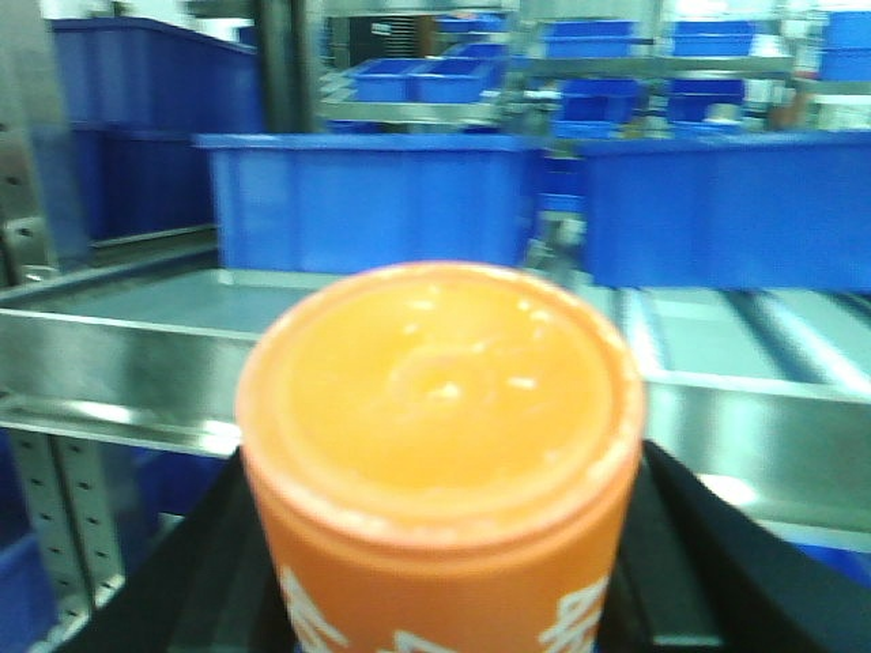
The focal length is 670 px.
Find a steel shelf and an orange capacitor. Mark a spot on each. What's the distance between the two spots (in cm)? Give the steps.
Steel shelf: at (124, 359), depth: about 51.1 cm
Orange capacitor: at (438, 410), depth: about 7.8 cm
Gap across the image: about 23.6 cm
Depth gap = 51.1 - 7.8 = 43.3 cm
Total distance = sqrt(gap across the image^2 + depth gap^2) = sqrt(23.6^2 + 43.3^2) = 49.3 cm
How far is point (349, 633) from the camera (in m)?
0.075
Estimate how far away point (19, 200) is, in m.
0.638
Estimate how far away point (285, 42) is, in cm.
89.2
